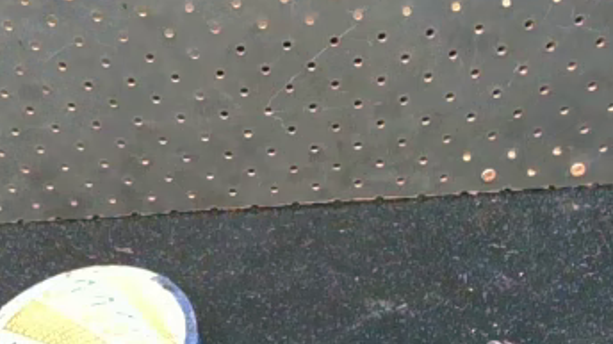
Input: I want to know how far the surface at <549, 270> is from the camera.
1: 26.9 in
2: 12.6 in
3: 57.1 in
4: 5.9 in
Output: 2
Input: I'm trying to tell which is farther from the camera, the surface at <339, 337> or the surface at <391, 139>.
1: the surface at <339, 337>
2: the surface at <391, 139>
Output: 2
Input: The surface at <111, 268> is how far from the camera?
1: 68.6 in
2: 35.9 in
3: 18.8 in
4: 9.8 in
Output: 4
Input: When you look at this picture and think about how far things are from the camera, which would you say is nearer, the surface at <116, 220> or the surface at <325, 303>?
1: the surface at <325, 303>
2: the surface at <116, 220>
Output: 1
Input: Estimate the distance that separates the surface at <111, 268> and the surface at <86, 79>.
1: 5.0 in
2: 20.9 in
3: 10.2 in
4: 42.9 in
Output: 1
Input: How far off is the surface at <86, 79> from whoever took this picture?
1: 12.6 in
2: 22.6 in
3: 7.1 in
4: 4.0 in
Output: 1
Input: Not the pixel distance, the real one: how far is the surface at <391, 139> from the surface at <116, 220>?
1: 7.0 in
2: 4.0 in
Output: 1
